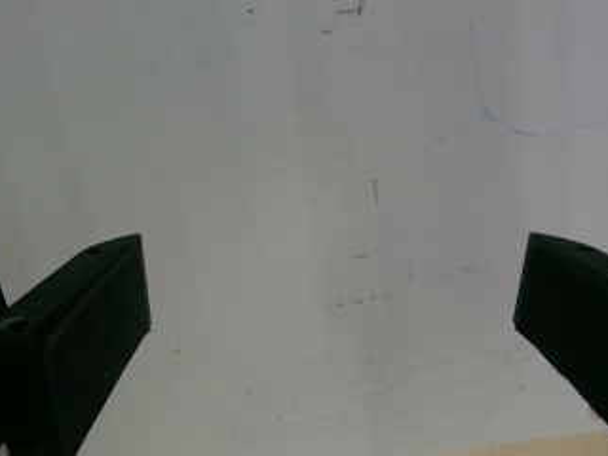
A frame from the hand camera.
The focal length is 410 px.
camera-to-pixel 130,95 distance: 23 cm
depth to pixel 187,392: 26 cm
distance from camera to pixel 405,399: 27 cm
